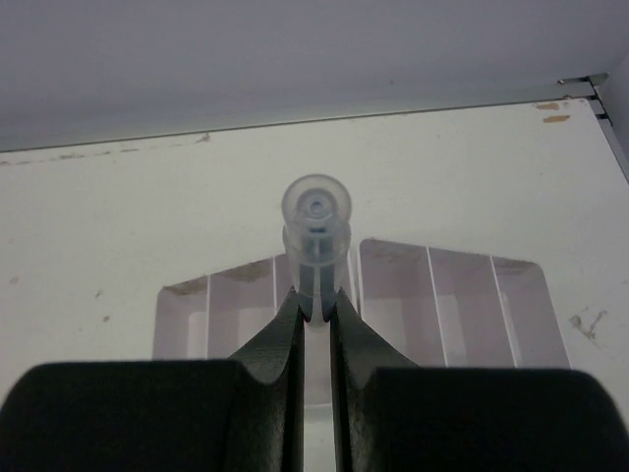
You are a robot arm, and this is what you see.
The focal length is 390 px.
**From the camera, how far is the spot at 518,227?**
Looks like 38.3 centimeters.

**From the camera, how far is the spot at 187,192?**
Looks like 41.1 centimeters.

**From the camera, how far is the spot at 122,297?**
Looks like 36.5 centimeters.

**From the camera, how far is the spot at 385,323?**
Looks like 34.1 centimeters.

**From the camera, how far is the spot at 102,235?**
Looks like 39.3 centimeters.

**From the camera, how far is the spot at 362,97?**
Looks like 46.3 centimeters.

